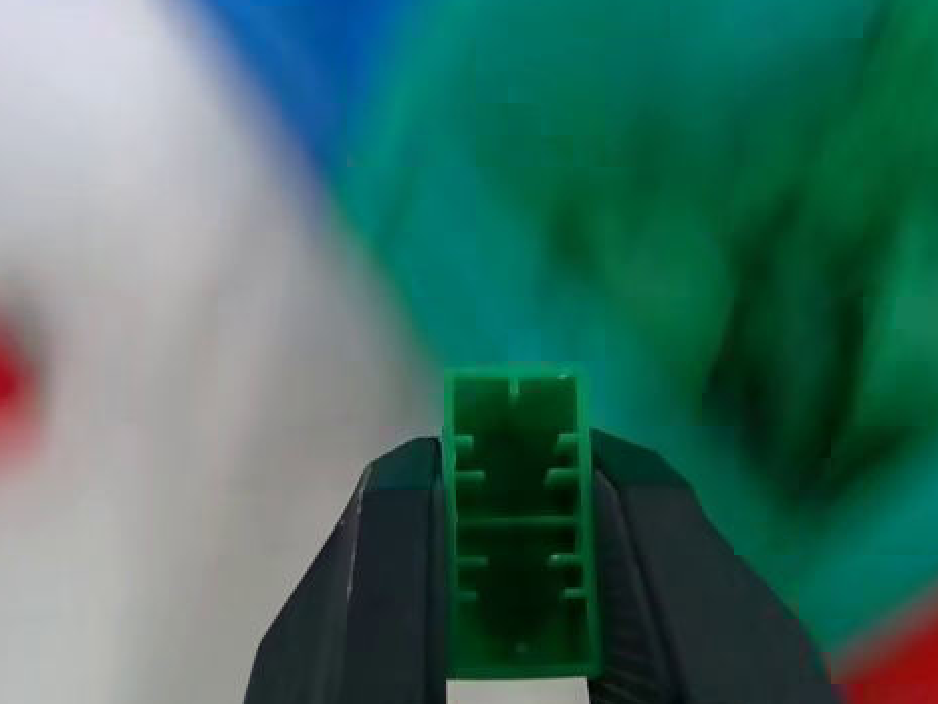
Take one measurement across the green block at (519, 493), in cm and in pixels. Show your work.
Physical span ≈ 3.4 cm
Endpoints: (517, 368), (524, 677)
Span in the image = √((524 - 517)² + (677 - 368)²) = 309 px
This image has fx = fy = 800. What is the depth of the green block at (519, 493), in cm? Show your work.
Distance from the camera = focal length × physical span / span in the image = 800 × 3.4 / 309 = 8.8 cm
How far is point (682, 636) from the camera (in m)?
0.061
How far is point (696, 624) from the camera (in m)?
0.062
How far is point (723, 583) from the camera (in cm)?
6.5
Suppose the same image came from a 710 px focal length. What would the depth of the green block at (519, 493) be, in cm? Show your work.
Distance from the camera = focal length × physical span / span in the image = 710 × 3.4 / 309 = 7.8 cm
